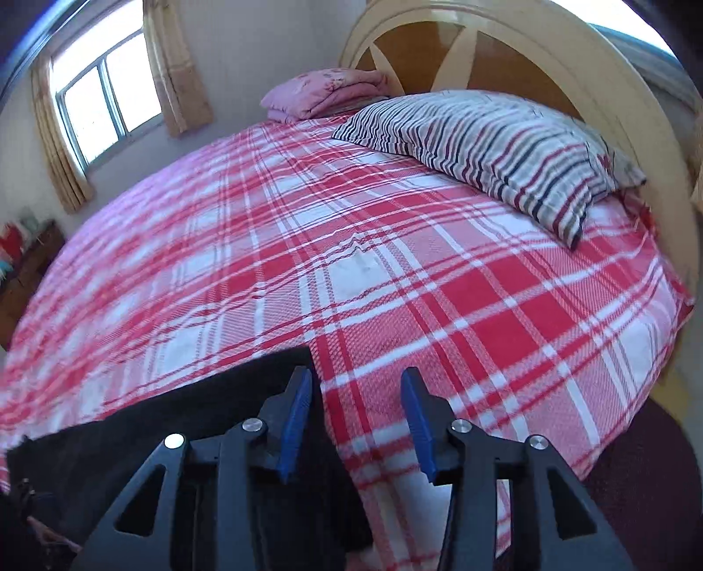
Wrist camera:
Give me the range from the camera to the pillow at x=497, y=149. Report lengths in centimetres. It's roughly 25.4 cm from the lens.
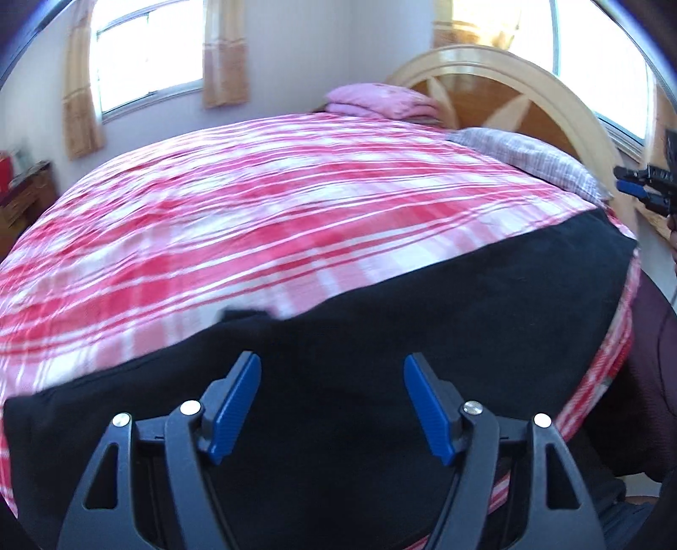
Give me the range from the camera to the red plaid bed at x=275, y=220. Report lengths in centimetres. It's roughly 27.4 cm from the lens.
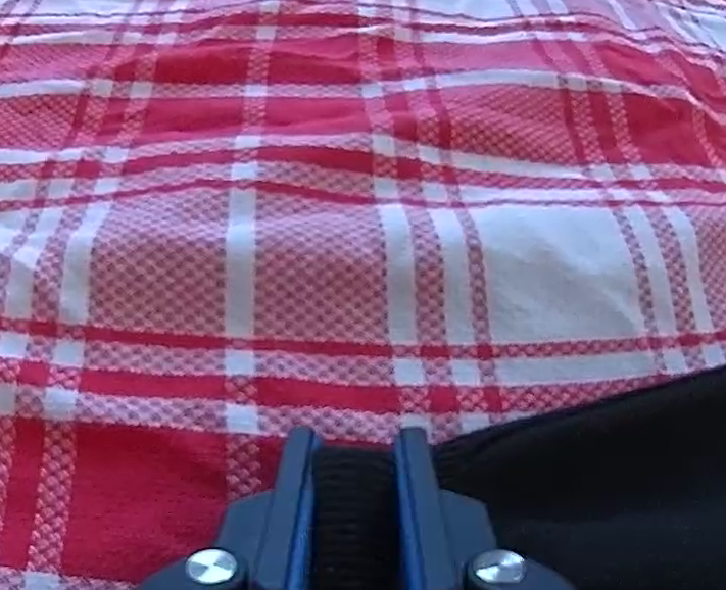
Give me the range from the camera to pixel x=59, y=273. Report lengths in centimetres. It's roughly 13.6 cm from the lens.
